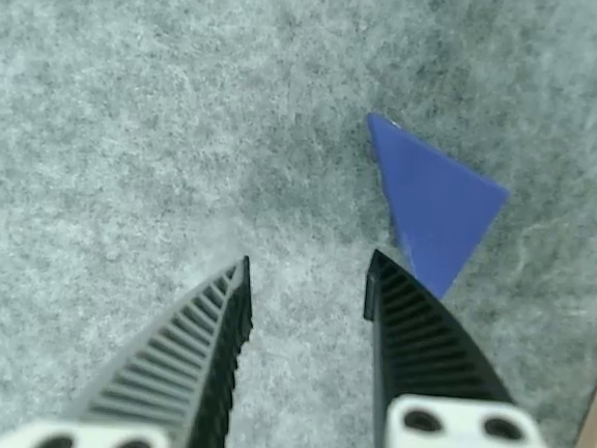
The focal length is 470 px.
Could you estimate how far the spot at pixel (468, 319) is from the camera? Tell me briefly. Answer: Its depth is about 15.2 centimetres.
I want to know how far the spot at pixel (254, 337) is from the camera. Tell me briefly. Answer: It's 15.1 centimetres away.
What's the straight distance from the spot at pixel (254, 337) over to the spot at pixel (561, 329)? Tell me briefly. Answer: Roughly 9.9 centimetres.
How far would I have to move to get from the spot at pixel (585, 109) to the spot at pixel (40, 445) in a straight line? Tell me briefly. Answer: They're about 15.4 centimetres apart.
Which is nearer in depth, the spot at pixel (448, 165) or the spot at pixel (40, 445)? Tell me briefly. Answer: It looks like the spot at pixel (40, 445) is nearer.
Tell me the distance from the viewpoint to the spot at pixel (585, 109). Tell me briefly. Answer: Approximately 13.6 centimetres.
